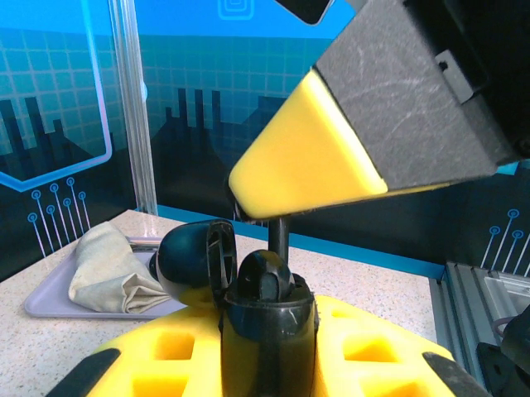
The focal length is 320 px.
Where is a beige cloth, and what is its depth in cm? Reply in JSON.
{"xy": [111, 281], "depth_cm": 48.7}
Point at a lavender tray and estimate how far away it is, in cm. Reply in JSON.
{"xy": [48, 301], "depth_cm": 51.0}
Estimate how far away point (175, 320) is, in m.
0.07
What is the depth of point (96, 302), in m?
0.48
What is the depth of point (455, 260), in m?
0.64
